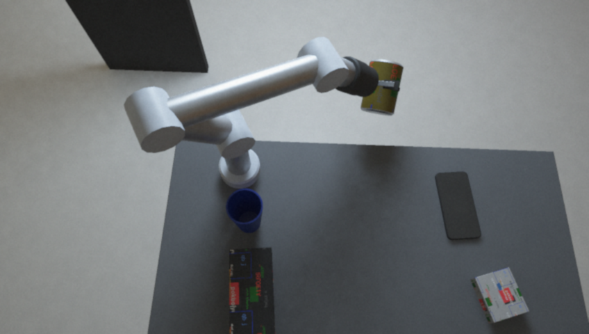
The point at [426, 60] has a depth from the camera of two thousand one hundred forty-three millimetres.
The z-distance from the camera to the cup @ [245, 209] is nine hundred twenty-seven millimetres.
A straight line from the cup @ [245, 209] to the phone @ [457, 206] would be four hundred fifty-five millimetres long.
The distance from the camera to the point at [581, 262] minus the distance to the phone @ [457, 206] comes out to eight hundred thirty-five millimetres.
